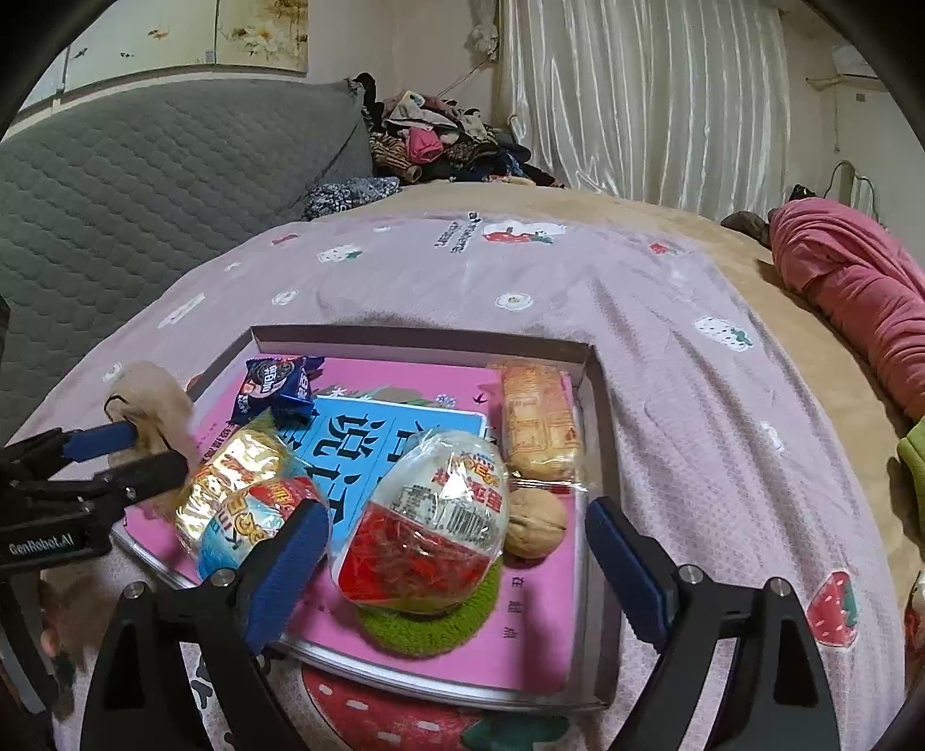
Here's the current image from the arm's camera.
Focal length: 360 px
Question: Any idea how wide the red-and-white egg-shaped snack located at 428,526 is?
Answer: 4.9 centimetres

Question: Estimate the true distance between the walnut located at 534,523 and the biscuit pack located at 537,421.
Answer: 6.3 centimetres

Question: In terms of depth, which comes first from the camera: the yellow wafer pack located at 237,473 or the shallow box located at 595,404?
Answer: The yellow wafer pack

